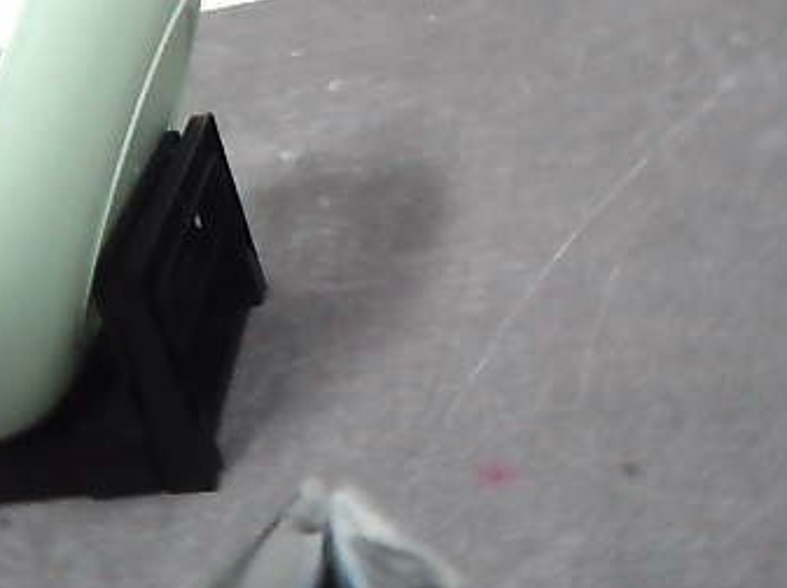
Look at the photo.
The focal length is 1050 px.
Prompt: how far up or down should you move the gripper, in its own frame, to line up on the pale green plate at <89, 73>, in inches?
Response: Move 1.4 in up.

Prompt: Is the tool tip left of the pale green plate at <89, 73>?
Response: nope

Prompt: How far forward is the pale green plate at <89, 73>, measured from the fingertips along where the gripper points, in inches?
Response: I'd say 5.6 in.

